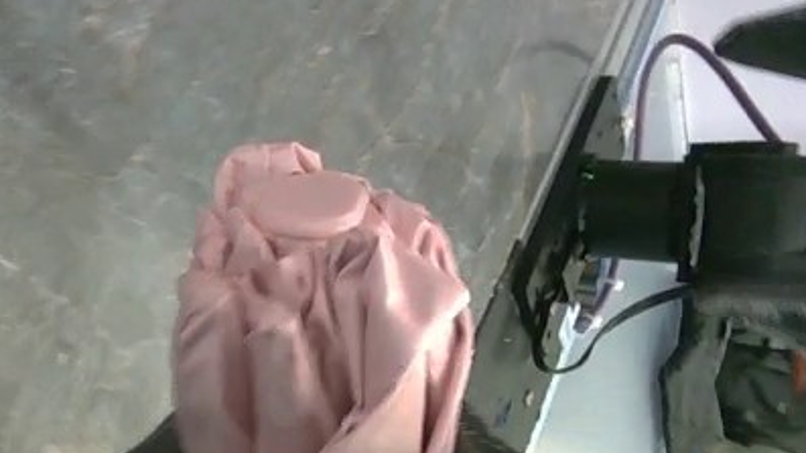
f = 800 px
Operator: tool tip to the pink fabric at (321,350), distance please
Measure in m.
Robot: about 0.046 meters
